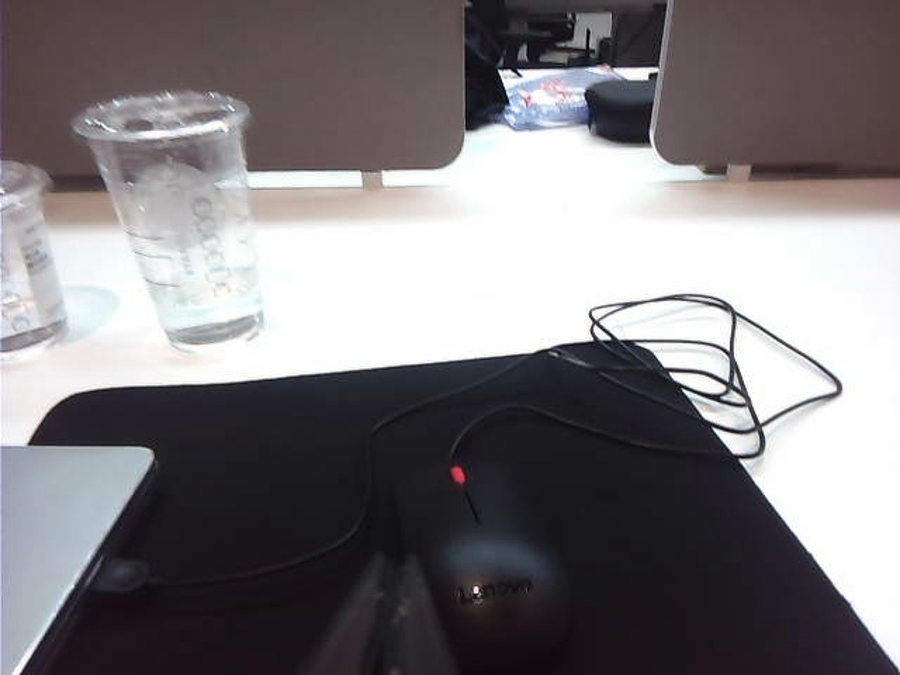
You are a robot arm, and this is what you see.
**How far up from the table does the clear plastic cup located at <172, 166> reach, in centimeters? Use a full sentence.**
As it sits, the clear plastic cup located at <172, 166> is 14.7 cm tall.

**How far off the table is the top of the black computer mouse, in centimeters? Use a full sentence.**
Measured up from the table, the highest point of the black computer mouse is at 2.7 cm.

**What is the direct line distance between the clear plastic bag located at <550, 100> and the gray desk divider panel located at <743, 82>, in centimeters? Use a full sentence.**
The 3D distance between the clear plastic bag located at <550, 100> and the gray desk divider panel located at <743, 82> comes to 35.5 cm.

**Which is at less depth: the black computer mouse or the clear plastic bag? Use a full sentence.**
Comparing the black computer mouse and the clear plastic bag, the smaller distance from the camera belongs to the black computer mouse.

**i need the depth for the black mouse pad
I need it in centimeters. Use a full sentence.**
In camera coordinates, the black mouse pad has a depth of 26.6 cm.

